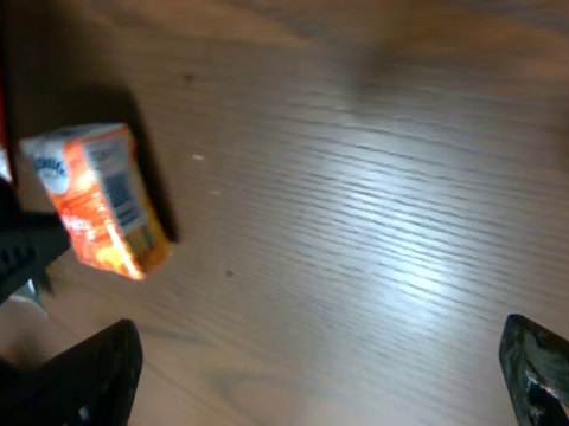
Is the gripper more to the left than the barcode is?
a. Yes
b. No
b
Along the approach vector, what's the offset from the TCP to the barcode?
a. 2.3cm
b. 18.3cm
c. 9.2cm
d. 4.6cm
c
